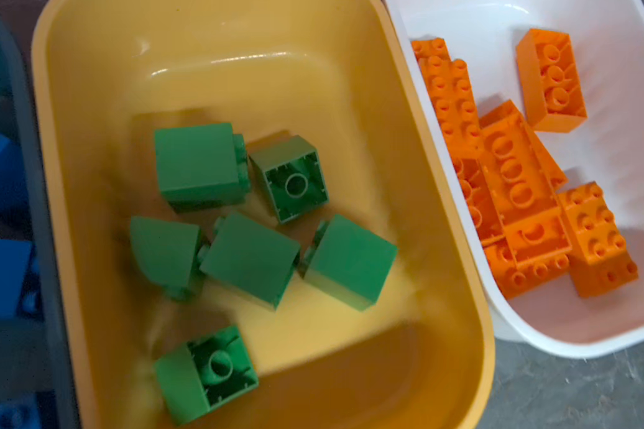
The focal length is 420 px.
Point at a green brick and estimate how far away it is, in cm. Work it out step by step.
Pixel: (351, 256)
Edge pixels: (313, 242), (385, 281)
Span in pixels = √((385 − 313)² + (281 − 242)²) = 82 px
Physical span ≈ 4.1 cm
Distance = focal length × physical span ÷ span in pixels = 420 × 4.1 ÷ 82 = 21.0 cm
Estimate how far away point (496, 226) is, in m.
0.246
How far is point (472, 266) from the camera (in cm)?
19.2
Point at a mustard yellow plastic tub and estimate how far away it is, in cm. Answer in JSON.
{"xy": [252, 38], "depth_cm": 25.5}
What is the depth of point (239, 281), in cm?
20.1
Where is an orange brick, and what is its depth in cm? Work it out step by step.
Pixel: (554, 103)
Edge pixels: (538, 29), (560, 131)
Span in pixels = √((560 − 538)² + (131 − 29)²) = 104 px
Physical span ≈ 7.1 cm
Distance = focal length × physical span ÷ span in pixels = 420 × 7.1 ÷ 104 = 28.7 cm
